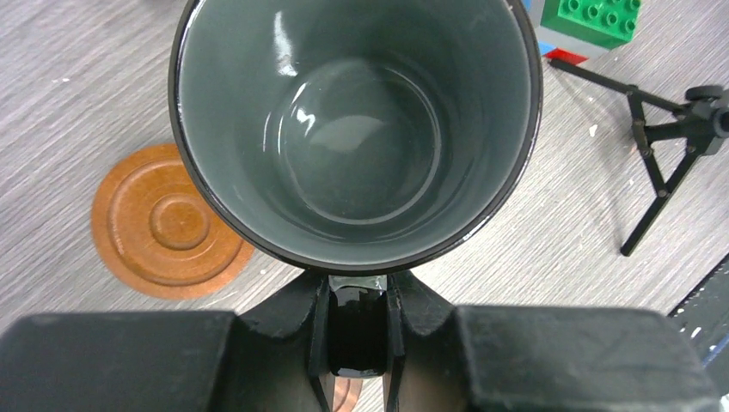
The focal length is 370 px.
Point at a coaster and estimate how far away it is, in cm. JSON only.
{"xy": [170, 249], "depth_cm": 25.9}
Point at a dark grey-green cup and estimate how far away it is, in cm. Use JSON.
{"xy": [355, 105], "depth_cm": 15.0}
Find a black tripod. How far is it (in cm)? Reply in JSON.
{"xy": [700, 126], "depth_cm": 27.2}
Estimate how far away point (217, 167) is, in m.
0.097
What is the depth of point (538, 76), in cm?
8.8
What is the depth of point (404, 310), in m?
0.081
